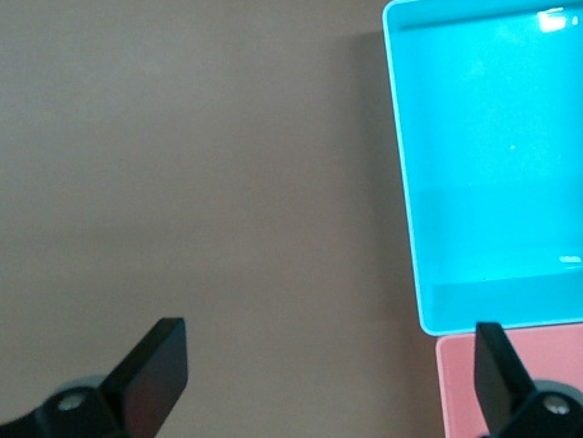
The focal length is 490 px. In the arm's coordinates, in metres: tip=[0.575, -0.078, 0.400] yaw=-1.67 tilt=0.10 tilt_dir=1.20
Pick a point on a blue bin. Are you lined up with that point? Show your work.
Blue bin: at (411, 191)
Where the gripper would land: (389, 174)
Error right in the picture ≈ 0.025 m
Error up in the picture ≈ -0.009 m
Picture right, in the arm's axes = (cos(yaw), sin(yaw)) = (cos(-1.67), sin(-1.67)) = (-0.099, -0.995)
Picture up, in the arm's axes = (-sin(yaw), cos(yaw)) = (0.995, -0.099)
Move = error right × picture right + error up × picture up = 0.025 × (-0.099, -0.995) + (-0.009) × (0.995, -0.099) = (-0.011, -0.024) m
Goal = tip + move = (0.575, -0.078) + (-0.011, -0.024) = (0.564, -0.102) m
Distance to move = √((-0.011)² + (-0.024)²) = 0.026 m
Lined up (within 0.02 m)? 0.026 ≥ 0.02, so no
